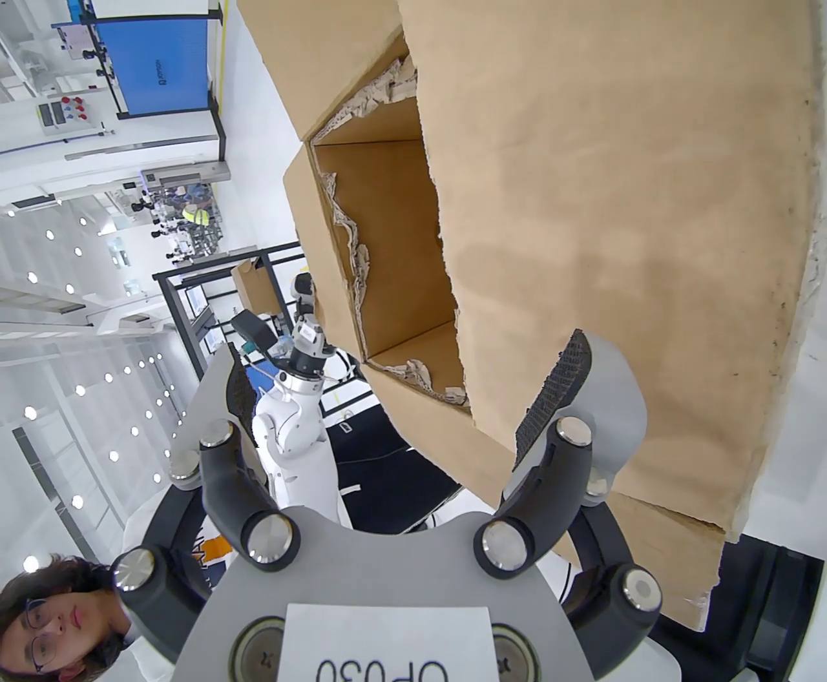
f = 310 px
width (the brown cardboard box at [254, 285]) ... 0.14 meters
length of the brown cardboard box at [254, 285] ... 0.22 meters
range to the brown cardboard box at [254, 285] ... 1.22 meters
